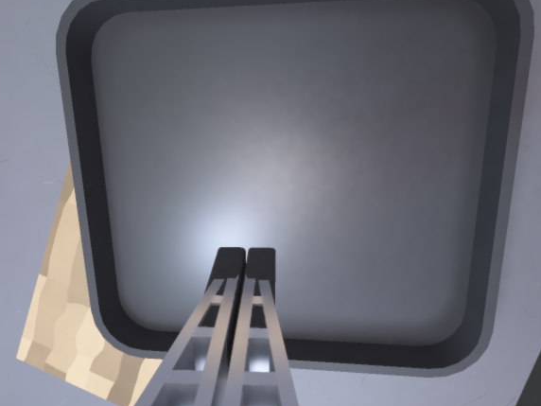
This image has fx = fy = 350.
<question>Could you estimate how far the tray at pixel (x=300, y=157) is from the camera?</question>
<answer>24.5 centimeters</answer>
<question>Find the real distance, not the image one, between the surface at (x=90, y=167) and the tray at pixel (x=300, y=157).</question>
<answer>15.1 centimeters</answer>
<question>Please determine how far apart the surface at (x=125, y=115) and the surface at (x=425, y=209) are.</question>
<answer>22.6 centimeters</answer>
<question>Range to the surface at (x=90, y=167)?</question>
<answer>24.9 centimeters</answer>
